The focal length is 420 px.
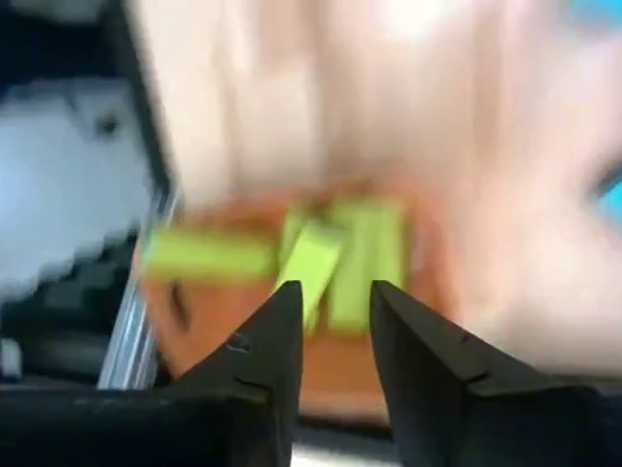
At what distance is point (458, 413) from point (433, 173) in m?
0.164

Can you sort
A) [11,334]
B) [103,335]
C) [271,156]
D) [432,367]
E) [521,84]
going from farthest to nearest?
[11,334] > [103,335] > [271,156] > [521,84] > [432,367]

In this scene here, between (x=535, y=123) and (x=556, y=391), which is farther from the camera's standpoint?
(x=535, y=123)

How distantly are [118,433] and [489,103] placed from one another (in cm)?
19.9

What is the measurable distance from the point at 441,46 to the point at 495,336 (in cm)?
15.5

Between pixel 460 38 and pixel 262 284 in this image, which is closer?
pixel 460 38

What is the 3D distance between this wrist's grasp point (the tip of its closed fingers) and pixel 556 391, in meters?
0.065

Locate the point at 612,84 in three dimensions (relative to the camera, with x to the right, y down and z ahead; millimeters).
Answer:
(124, -61, 174)

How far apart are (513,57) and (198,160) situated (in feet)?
0.570

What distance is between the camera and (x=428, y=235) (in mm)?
223

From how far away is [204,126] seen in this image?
24.3 centimetres

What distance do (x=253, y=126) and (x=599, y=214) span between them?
176 mm

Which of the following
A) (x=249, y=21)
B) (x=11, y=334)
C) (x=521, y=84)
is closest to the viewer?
(x=521, y=84)

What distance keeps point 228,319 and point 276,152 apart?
0.104m

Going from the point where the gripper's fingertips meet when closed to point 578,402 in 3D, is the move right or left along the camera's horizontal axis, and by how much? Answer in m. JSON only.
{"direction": "right", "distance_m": 0.017}

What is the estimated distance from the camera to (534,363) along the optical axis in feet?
0.766

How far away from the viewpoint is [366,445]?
27.2 cm

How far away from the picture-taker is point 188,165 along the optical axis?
25.7cm

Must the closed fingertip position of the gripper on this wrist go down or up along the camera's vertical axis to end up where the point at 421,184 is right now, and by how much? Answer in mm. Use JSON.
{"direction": "up", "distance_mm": 43}

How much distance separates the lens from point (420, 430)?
77 mm

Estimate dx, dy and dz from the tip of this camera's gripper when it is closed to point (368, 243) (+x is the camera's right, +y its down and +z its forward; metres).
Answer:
(0.021, -0.013, 0.109)

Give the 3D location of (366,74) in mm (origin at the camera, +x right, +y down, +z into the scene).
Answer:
(26, -77, 203)

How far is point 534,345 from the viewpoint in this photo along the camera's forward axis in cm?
22.9

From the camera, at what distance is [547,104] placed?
0.184 m

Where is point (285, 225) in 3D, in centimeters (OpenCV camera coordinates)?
(-1.3, -0.4, 22.3)

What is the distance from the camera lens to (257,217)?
0.741 feet

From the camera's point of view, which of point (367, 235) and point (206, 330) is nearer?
point (367, 235)
